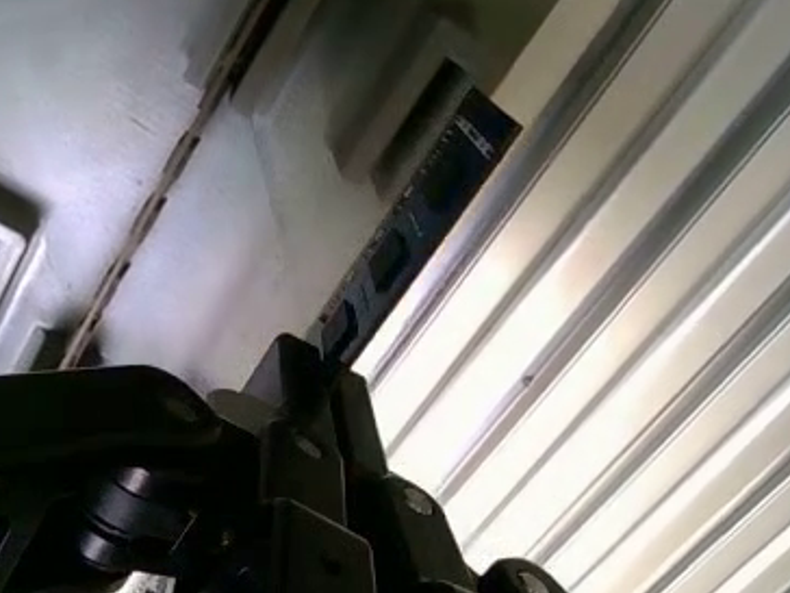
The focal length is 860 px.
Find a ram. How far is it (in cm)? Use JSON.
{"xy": [413, 211], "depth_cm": 13.9}
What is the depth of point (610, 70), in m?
0.19
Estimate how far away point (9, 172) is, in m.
0.19
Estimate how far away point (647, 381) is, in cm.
22.9
